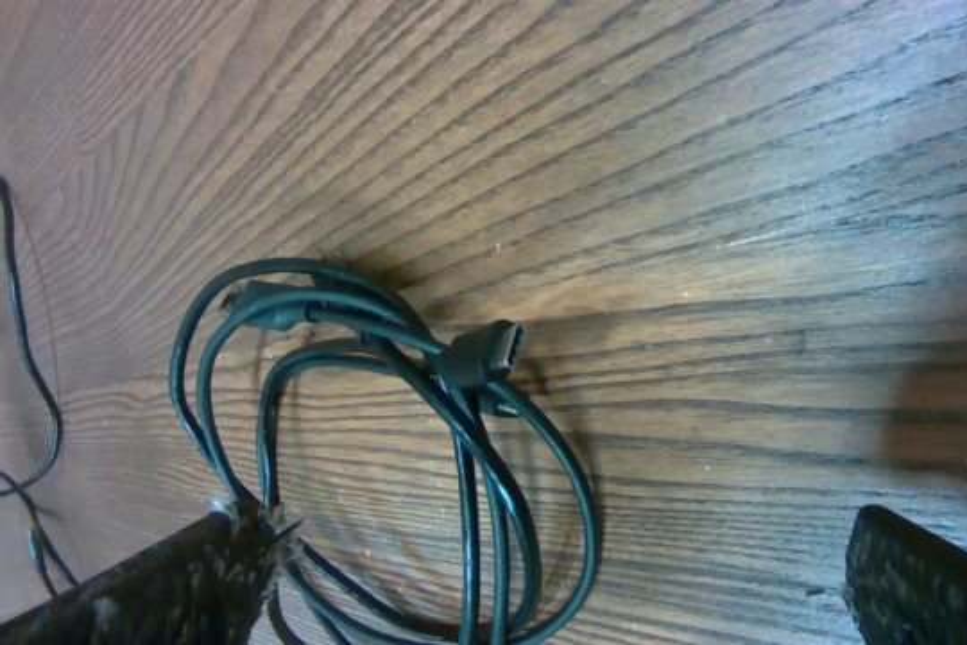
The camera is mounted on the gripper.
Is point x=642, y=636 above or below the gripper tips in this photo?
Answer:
below
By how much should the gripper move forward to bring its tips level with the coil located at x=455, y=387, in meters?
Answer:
0.056m
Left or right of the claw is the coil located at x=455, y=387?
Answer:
left
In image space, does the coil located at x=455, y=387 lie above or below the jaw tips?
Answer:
above
